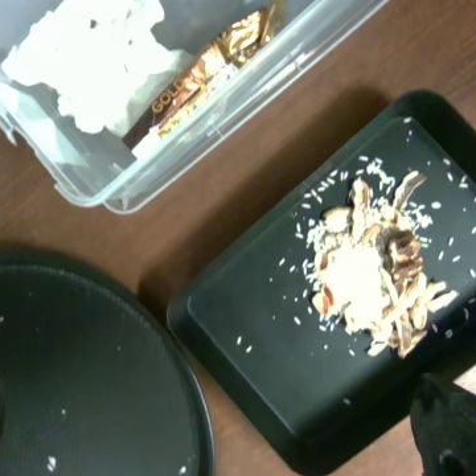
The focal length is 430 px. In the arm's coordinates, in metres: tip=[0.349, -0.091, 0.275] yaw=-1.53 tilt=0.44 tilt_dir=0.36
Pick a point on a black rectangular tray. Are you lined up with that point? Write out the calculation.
Black rectangular tray: at (321, 396)
Spot straight below the gripper: (253, 272)
Error right in the image ≈ 0.059 m
Error up in the image ≈ -0.106 m
Image right, in the arm's axes = (cos(yaw), sin(yaw)) = (cos(-1.53), sin(-1.53)) = (0.041, -0.999)
Image up, in the arm's axes = (-sin(yaw), cos(yaw)) = (0.999, 0.041)
Move = error right × image right + error up × image up = 0.059 × (0.041, -0.999) + (-0.106) × (0.999, 0.041) = (-0.103, -0.063) m
Goal = tip + move = (0.349, -0.091) + (-0.103, -0.063) = (0.246, -0.154) m
Distance to move = √((-0.103)² + (-0.063)²) = 0.121 m
Lined up (within 0.02 m)? 0.121 ≥ 0.02, so no
